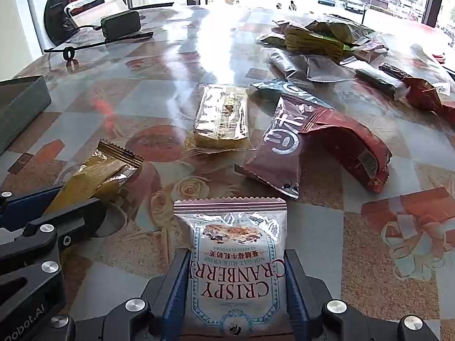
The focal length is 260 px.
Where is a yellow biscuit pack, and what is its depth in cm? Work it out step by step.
Position in the image: (222, 117)
Edges: (195, 116), (248, 116)
Size in pixels = 248 - 195 = 53 px
Actual size ≈ 3.5 cm
Distance from the camera = focal length · actual size / size in pixels = 260 · 3.5 / 53 = 17.2 cm
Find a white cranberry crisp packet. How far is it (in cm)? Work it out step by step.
Position in the image: (237, 273)
Edges: (190, 269), (283, 265)
Size in pixels = √((283 - 190)² + (269 - 265)²) = 93 px
Actual size ≈ 3.8 cm
Distance from the camera = focal length · actual size / size in pixels = 260 · 3.8 / 93 = 10.6 cm
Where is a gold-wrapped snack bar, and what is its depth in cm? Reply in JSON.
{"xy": [99, 176], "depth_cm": 13.3}
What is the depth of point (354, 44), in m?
0.30
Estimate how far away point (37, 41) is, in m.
0.86
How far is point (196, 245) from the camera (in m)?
0.11
